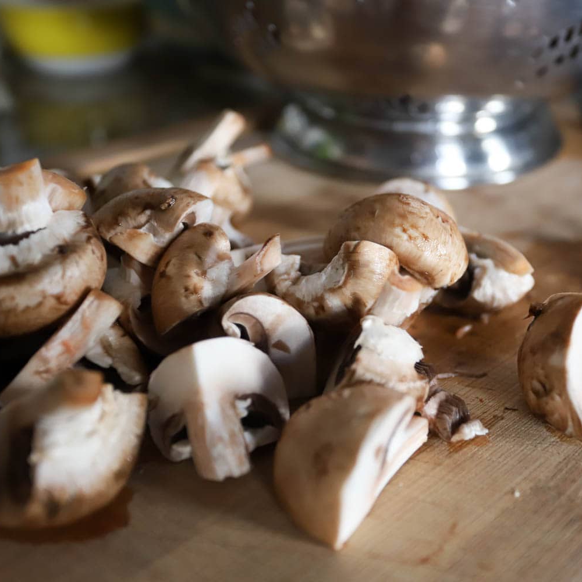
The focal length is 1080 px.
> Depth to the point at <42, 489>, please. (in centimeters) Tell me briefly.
Estimated at 23.9 cm.
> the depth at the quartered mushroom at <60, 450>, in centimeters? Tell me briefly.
Maybe 23.9 cm.
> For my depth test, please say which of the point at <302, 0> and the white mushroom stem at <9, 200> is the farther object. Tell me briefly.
The point at <302, 0> is the farther one.
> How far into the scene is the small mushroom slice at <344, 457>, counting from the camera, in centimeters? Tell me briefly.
Somewhere near 24.2 cm.
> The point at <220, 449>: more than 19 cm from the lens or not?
yes
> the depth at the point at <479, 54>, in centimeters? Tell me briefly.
About 38.9 cm from the camera.
